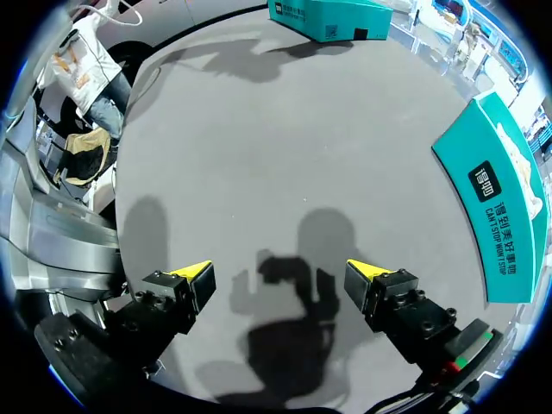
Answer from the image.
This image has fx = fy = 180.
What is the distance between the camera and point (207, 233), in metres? approx. 0.238 m
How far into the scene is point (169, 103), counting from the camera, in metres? approx. 0.344 m
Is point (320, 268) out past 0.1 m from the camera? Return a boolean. true
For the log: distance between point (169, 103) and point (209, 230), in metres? approx. 0.342 m
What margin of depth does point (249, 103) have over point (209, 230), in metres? approx. 0.065 m
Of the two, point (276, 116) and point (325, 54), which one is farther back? point (325, 54)
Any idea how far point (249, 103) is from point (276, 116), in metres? approx. 0.064 m
